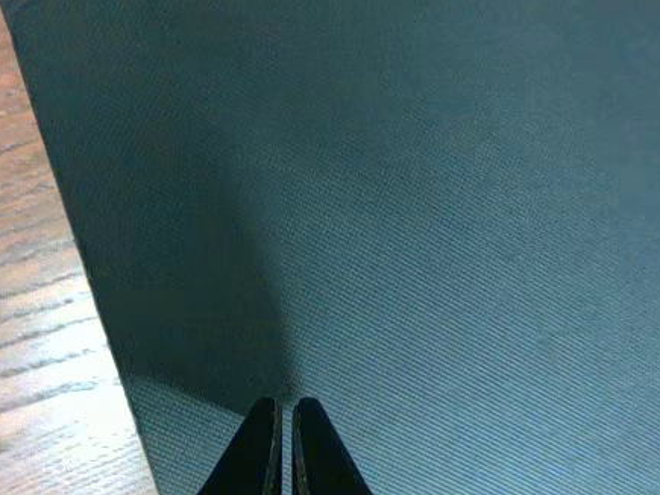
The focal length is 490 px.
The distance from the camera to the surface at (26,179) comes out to 17 cm.
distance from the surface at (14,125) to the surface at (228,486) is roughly 16 cm
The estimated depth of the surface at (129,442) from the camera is 22 cm.
